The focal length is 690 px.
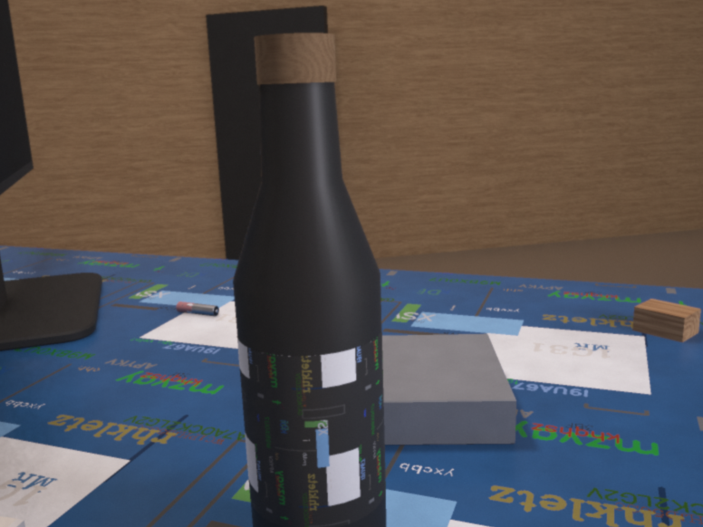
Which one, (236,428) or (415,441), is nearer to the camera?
(415,441)

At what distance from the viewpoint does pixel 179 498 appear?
0.372 meters

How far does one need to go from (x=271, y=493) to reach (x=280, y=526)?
0.015 metres

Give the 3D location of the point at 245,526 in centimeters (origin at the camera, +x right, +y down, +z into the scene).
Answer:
(-5.3, 13.2, 34.6)

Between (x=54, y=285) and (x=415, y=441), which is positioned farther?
(x=54, y=285)

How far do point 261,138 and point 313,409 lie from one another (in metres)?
0.105

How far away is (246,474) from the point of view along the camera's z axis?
0.392m

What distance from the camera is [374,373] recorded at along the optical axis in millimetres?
276

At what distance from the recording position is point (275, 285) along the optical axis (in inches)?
10.03

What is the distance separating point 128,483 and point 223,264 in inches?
19.32

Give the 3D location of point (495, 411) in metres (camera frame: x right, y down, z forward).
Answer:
(0.085, 0.088, 0.409)

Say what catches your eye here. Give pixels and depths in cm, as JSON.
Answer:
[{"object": "bottle", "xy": [308, 314], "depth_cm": 25.4}, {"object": "box", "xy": [446, 391], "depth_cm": 42.1}, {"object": "battery", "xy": [197, 309], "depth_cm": 66.9}, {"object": "block", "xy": [667, 320], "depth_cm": 56.8}]

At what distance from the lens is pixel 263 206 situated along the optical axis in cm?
26.2

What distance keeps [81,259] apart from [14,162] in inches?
6.65

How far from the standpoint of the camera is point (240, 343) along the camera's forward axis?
27.5 cm

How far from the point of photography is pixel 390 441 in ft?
1.369

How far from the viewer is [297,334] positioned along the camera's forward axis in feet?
0.841

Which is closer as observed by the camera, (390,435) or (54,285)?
(390,435)
